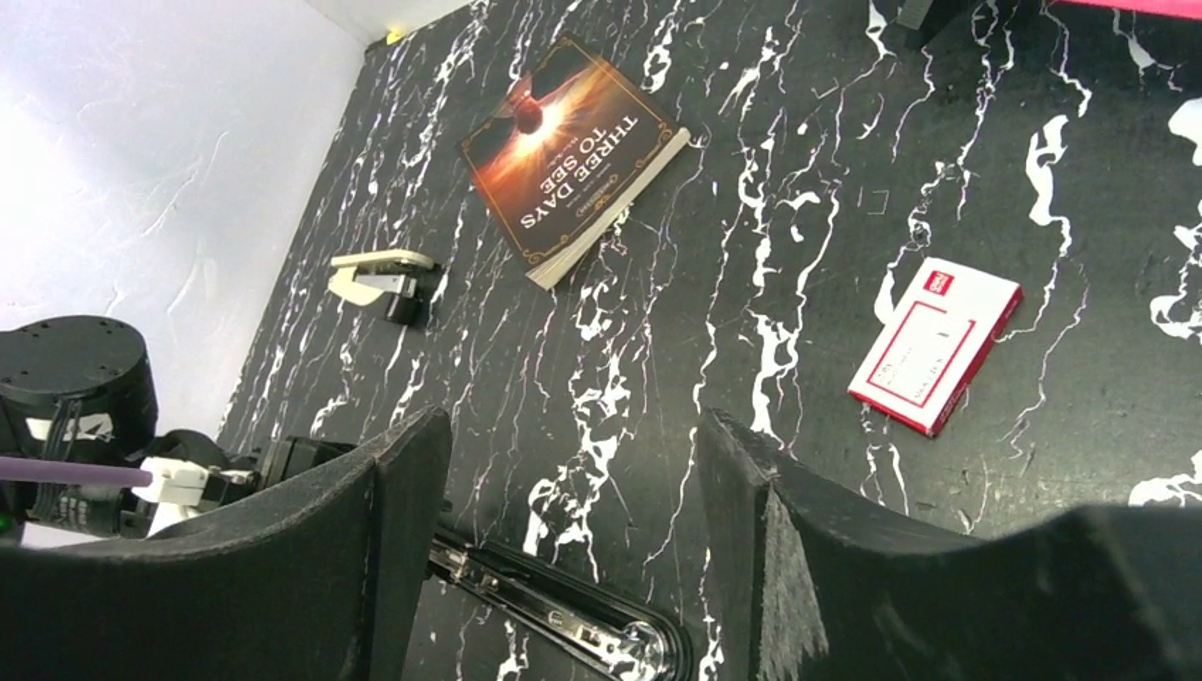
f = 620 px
<question>real length of the box seen at (x=957, y=304)?
1. 7.0 cm
2. 13.4 cm
3. 3.7 cm</question>
<answer>1.</answer>
<question>For my lab report, what is the width of the box seen at (x=957, y=304)?
1. 2.0 cm
2. 4.0 cm</question>
<answer>2.</answer>
<question>Can you tell how far the book seen at (x=577, y=138) is from the camera?
1. 46.7 cm
2. 23.9 cm
3. 12.2 cm
4. 6.3 cm</question>
<answer>1.</answer>
